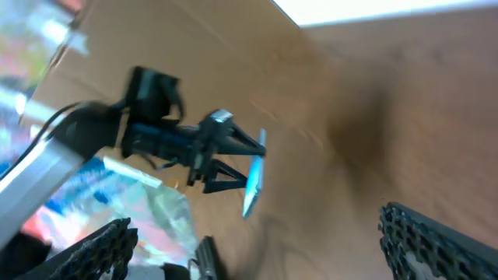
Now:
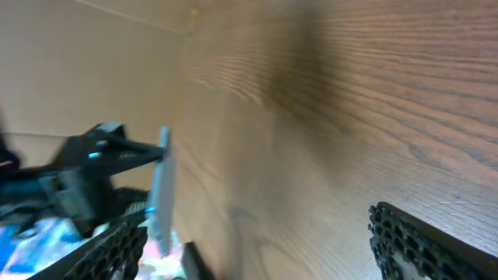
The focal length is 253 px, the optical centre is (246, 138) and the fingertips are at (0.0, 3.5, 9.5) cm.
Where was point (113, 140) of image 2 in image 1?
[238, 130]
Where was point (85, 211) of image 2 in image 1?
[205, 169]
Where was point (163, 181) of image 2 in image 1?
[263, 171]
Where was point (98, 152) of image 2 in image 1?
[230, 136]
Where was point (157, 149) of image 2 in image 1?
[262, 147]
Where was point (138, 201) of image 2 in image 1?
[226, 173]
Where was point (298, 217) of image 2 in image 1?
[329, 236]
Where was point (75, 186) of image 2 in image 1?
[213, 151]
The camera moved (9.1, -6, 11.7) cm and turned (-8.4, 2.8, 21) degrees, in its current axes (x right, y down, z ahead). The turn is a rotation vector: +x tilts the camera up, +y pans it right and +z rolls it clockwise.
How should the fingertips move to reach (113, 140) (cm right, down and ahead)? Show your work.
Match in image 1: (238, 130)
Lens distortion: small
Without the rotation = (238, 130) rotated by (8.4, -2.8, -21) degrees = (216, 99)
Shift in x = 216 - 113 = 103 px
Pixels from centre = 216 - 246 = -30 px
Depth = (focal length * move right - pixels from centre * move ahead) / shift = (253 * 9.1 - (-30) * 11.7) / 103 = (2302.3 - (-351)) / 103 = 2653.3 / 103 = 25.8 cm
Right of the camera = (x - centre x) * depth / focal length = (113 - 246) * 25.8 / 253 = -13.6 cm
Down from the camera = (y - centre y) * depth / focal length = (140 - 138) * 25.8 / 253 = 0.2 cm
From the fingertips = (right, down, depth) - fingertips = (-13.6, 0.2, 25.8) - (0.0, 3.5, 9.5) = (-13.6, -3.3, 16.3) cm
Is that point where the fingertips would close? no
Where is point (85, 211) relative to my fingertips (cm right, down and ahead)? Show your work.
Match in image 1: (205, 169)
Lens distortion: small
Without the rotation = (205, 169) rotated by (8.4, -2.8, -21) degrees = (200, 147)
Shift in x = 200 - 85 = 115 px
Pixels from centre = 200 - 246 = -46 px
Depth = (focal length * move right - pixels from centre * move ahead) / shift = (253 * 9.1 - (-46) * 11.7) / 115 = (2302.3 - (-538.2)) / 115 = 2840.5 / 115 = 24.7 cm
Right of the camera ≈ -15.9 cm
Down from the camera ≈ 7.2 cm
From the fingertips = (right, down, depth) - fingertips = (-15.9, 7.2, 24.7) - (0.0, 3.5, 9.5) = (-15.9, 3.7, 15.2) cm
Is that point where the fingertips would close? no
